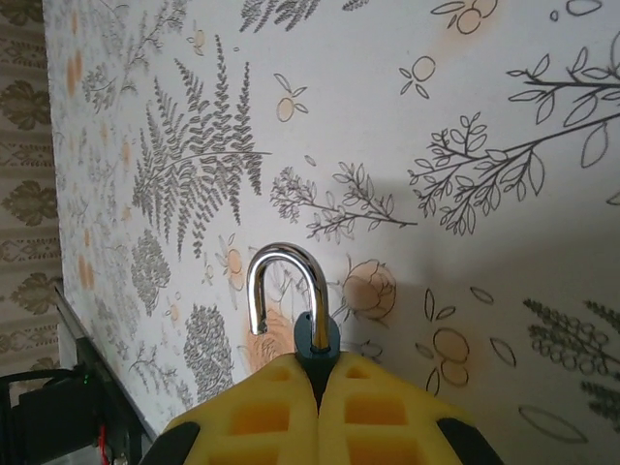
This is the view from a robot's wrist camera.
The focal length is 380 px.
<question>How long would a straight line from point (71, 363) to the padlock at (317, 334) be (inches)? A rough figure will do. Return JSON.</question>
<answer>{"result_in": 22}</answer>
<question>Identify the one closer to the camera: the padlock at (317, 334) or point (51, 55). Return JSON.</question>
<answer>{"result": "padlock at (317, 334)"}</answer>
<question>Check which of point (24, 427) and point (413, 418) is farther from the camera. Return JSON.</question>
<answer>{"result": "point (24, 427)"}</answer>
